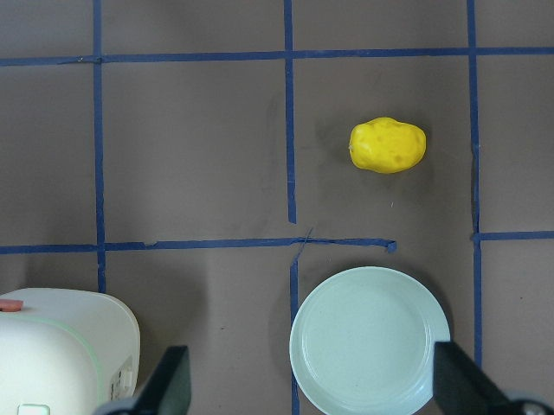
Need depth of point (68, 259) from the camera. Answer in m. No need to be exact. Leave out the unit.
0.51

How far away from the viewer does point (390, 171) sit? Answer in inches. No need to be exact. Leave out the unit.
19

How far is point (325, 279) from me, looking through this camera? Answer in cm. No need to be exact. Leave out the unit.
51

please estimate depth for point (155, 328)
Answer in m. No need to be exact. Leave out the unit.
0.51

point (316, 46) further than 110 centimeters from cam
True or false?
false

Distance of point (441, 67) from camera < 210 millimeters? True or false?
false

